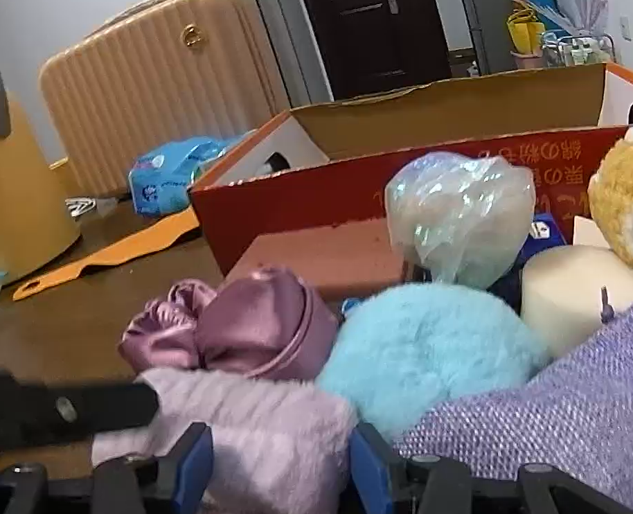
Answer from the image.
camera to the purple knit pouch at column 628, row 424 distance pls
A: 23.0 centimeters B: 2.8 centimeters C: 5.7 centimeters D: 11.5 centimeters
D: 11.5 centimeters
Which is closer to where the photo was taken from, the surface at column 436, row 224 or the surface at column 532, row 39?
A: the surface at column 532, row 39 B: the surface at column 436, row 224
B: the surface at column 436, row 224
The surface at column 631, row 351 and the surface at column 221, row 169: how much farther off is the second one?
A: 15.1 centimeters B: 33.2 centimeters C: 10.2 centimeters D: 22.4 centimeters
D: 22.4 centimeters
Now determine: the surface at column 152, row 201 or the surface at column 420, row 274, which is farther from the camera?
A: the surface at column 420, row 274 B: the surface at column 152, row 201
B: the surface at column 152, row 201
